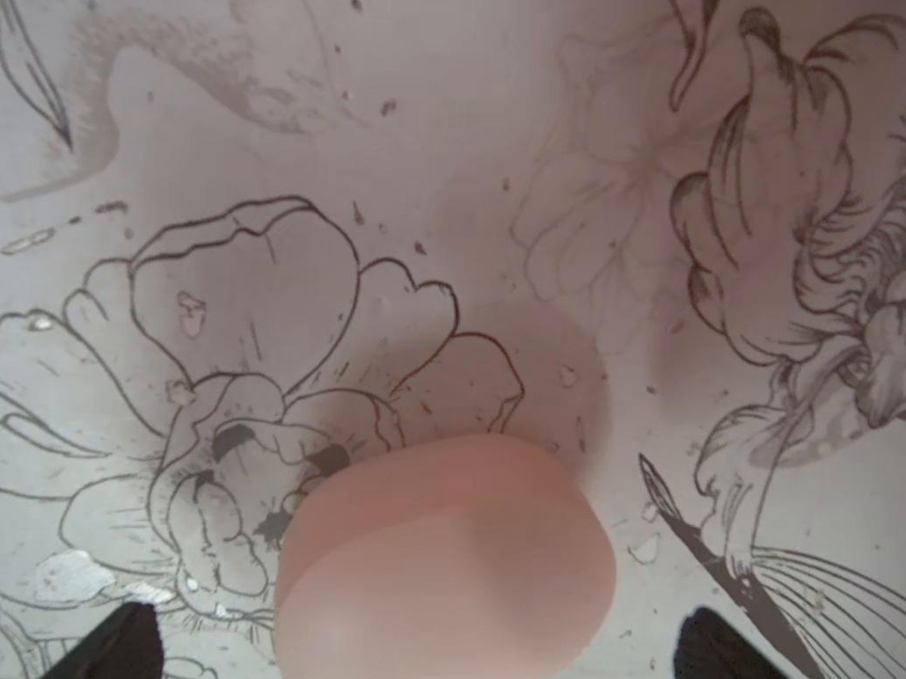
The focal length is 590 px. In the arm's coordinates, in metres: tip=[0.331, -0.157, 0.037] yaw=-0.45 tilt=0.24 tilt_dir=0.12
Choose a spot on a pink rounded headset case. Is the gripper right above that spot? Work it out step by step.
Pink rounded headset case: pixel (441, 576)
Going straight down, the gripper lands at: (417, 620)
Gap right in the picture ~ 0.004 m
Gap up in the picture ~ 0.008 m
Picture right, in the arm's axes = (cos(yaw), sin(yaw)) = (cos(-0.45), sin(-0.45)) = (0.900, -0.435)
Picture up, in the arm's axes = (-sin(yaw), cos(yaw)) = (0.435, 0.900)
Move = gap right * picture right + gap up * picture up = 0.004 * (0.900, -0.435) + 0.008 * (0.435, 0.900) = (0.007, 0.005) m
Goal = tip + move = (0.331, -0.157) + (0.007, 0.005) = (0.338, -0.152) m
Length of the move = sqrt(0.007**2 + 0.005**2) = 0.009 m
Lined up (within 0.02 m)? 0.009 < 0.02, so yes
